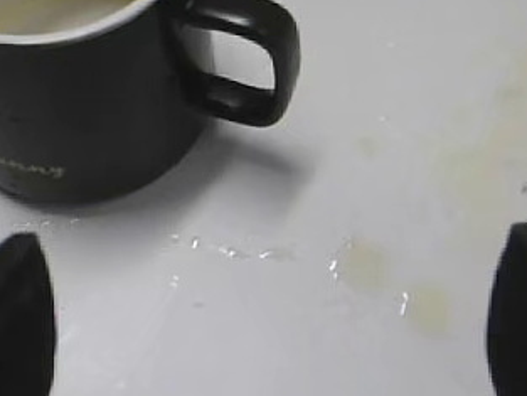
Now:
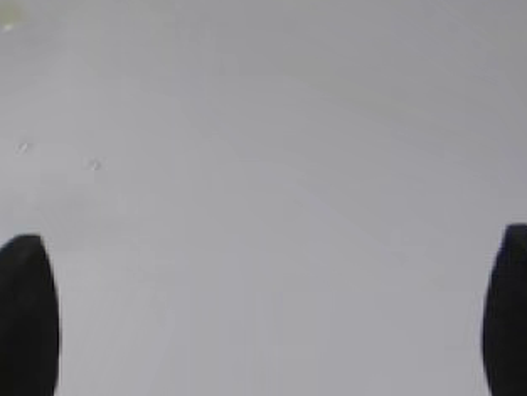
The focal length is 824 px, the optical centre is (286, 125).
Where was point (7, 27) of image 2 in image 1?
[416, 339]
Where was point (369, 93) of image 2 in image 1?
out of view
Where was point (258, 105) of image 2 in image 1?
out of view
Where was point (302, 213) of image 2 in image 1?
out of view
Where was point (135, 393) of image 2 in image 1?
out of view
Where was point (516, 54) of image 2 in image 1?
out of view
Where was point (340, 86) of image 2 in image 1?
out of view
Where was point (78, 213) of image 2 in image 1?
out of view
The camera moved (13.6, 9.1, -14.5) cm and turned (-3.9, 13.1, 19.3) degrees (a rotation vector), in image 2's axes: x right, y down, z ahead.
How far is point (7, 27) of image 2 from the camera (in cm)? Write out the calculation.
In image 1: (416, 339)
Lens distortion: small
With the camera's turn undone = (416, 339) rotated by (3.9, -13.1, -19.3) degrees = (282, 256)
Parallax in x = 282 − 7 = 275 px
Pixels from centre = 282 − 286 = -4 px
Depth = (focal length × move right − pixels from centre × move ahead) / parallax = (824 × 13.6 − (-4) × (-14.5)) / 275 = (11206.4 − 58) / 275 = 11148.4 / 275 = 40.5 cm
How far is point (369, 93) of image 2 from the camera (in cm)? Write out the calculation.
In image 1: out of view, so can't triangulate
Estimated depth ≈ 41.9 cm
